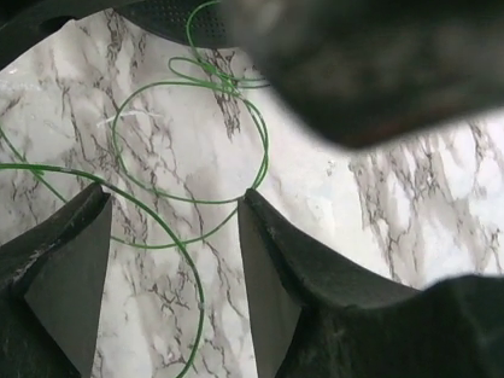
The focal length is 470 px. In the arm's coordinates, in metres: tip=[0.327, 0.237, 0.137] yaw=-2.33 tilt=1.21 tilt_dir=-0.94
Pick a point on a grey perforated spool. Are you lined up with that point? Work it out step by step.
Grey perforated spool: at (162, 17)
Where the gripper would land if lowered vertically: (83, 234)
Gap right in the image ≈ 0.041 m
Gap up in the image ≈ 0.138 m
Image right, in the arm's axes = (cos(yaw), sin(yaw)) = (cos(-2.33), sin(-2.33)) = (-0.688, -0.725)
Image up, in the arm's axes = (-sin(yaw), cos(yaw)) = (0.725, -0.688)
Move = gap right × image right + gap up × image up = 0.041 × (-0.688, -0.725) + 0.138 × (0.725, -0.688) = (0.072, -0.125) m
Target = tip + move = (0.327, 0.237) + (0.072, -0.125) = (0.399, 0.112) m
Length of the move = √(0.072² + (-0.125)²) = 0.144 m
Lined up (within 0.02 m)? 0.144 ≥ 0.02, so no
